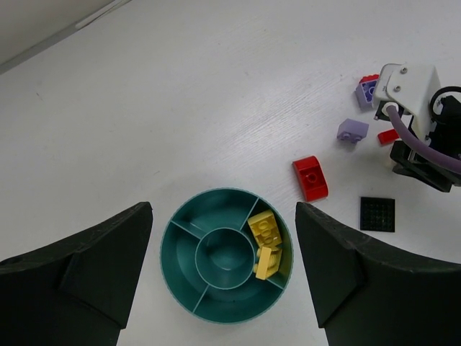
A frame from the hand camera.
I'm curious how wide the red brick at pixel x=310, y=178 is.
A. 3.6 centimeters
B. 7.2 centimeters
A
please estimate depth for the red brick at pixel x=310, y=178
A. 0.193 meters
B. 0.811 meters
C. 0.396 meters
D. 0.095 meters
C
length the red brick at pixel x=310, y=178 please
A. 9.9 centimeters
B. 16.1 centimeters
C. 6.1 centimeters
C
